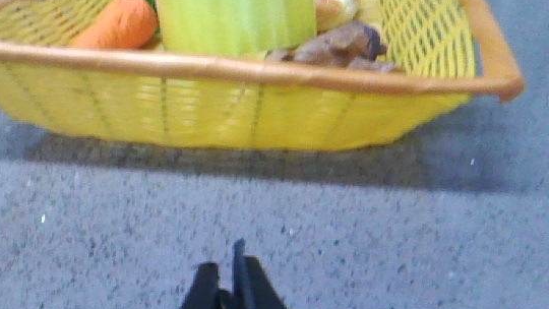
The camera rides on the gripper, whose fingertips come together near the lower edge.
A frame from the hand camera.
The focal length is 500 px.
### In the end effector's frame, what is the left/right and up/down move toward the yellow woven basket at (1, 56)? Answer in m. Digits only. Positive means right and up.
(-0.107, 0.034)

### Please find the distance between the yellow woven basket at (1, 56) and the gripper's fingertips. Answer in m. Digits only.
0.180

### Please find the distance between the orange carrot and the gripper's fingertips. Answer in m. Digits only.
0.294

